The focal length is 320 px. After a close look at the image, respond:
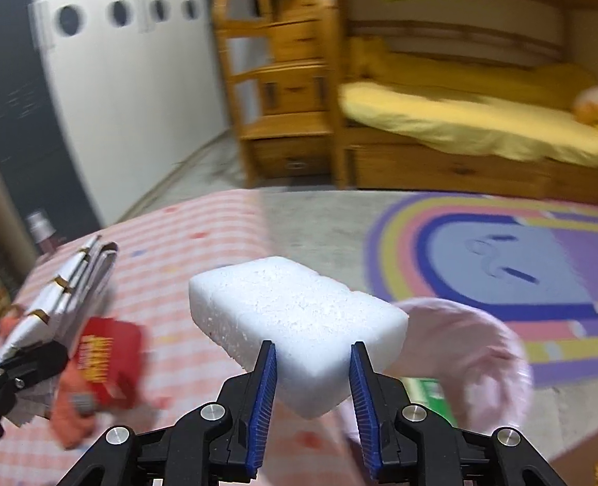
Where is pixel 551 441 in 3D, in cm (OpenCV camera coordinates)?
(54.2, 41.0, 41.6)

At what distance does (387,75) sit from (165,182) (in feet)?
5.087

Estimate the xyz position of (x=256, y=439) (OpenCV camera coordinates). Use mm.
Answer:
(-11, 46, 65)

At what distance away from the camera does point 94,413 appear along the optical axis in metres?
0.204

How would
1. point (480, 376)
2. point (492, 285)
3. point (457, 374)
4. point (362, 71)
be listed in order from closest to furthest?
point (480, 376), point (457, 374), point (492, 285), point (362, 71)

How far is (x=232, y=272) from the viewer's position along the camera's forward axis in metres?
0.171

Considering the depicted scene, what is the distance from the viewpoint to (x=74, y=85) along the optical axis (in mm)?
1038

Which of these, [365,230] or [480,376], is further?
[365,230]

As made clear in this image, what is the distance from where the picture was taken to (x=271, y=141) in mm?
1463

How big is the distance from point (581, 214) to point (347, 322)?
159.0 centimetres

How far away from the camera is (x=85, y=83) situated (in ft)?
3.623

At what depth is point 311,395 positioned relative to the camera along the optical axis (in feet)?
0.361

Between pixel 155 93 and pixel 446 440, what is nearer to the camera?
pixel 446 440

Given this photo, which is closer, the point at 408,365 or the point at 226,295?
the point at 226,295

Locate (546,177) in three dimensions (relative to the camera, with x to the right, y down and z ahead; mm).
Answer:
(1104, -328, 1102)

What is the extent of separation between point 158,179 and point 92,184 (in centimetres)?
52.5

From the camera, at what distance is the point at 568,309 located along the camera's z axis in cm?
68.2

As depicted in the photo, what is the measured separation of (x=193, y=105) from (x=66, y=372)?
217.4 cm

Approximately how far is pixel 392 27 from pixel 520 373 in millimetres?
2589

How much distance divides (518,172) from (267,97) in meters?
1.286

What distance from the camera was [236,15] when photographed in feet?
7.249

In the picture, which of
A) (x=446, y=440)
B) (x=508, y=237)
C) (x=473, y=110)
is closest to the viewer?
(x=446, y=440)

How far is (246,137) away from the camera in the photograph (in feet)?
4.642
